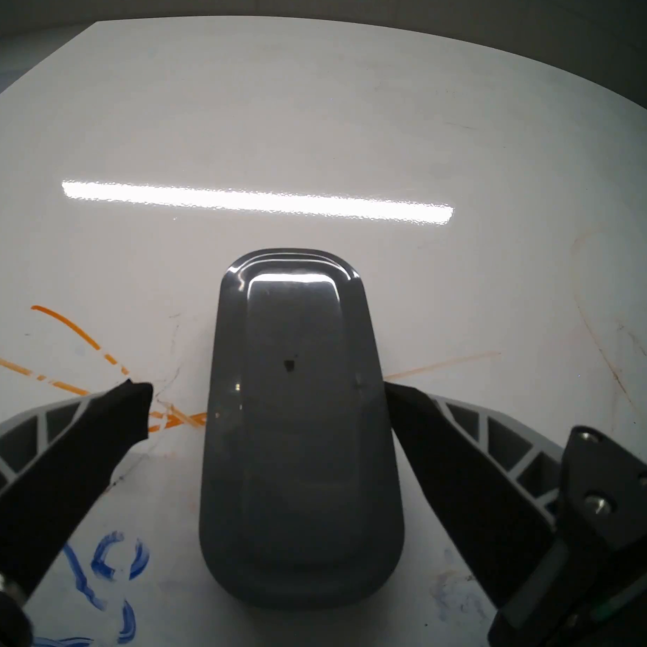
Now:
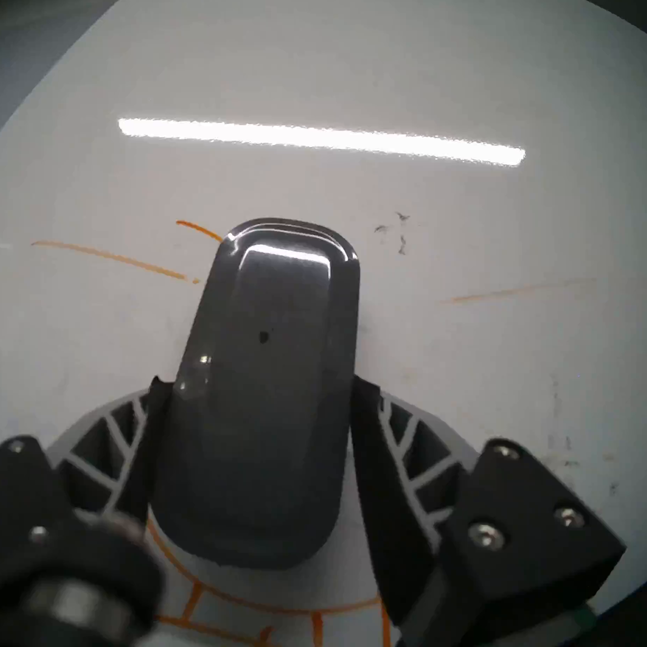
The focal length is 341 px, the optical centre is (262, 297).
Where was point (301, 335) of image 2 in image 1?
moved
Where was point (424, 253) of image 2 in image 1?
hidden
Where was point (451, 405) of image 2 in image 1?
hidden
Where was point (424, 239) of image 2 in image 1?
hidden
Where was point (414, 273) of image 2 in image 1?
hidden
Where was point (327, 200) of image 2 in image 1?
[202, 278]
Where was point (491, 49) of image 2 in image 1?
[393, 111]
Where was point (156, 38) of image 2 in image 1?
[59, 105]
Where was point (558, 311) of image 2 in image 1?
[457, 391]
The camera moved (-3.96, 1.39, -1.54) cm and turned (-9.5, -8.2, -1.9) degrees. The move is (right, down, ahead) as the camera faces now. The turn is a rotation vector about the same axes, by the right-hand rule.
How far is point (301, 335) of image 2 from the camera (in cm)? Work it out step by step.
In image 1: it moved, so can't triangulate
Estimated depth ≈ 11.2 cm
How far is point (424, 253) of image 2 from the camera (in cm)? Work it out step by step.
In image 1: hidden, so can't triangulate
Estimated depth ≈ 16.1 cm
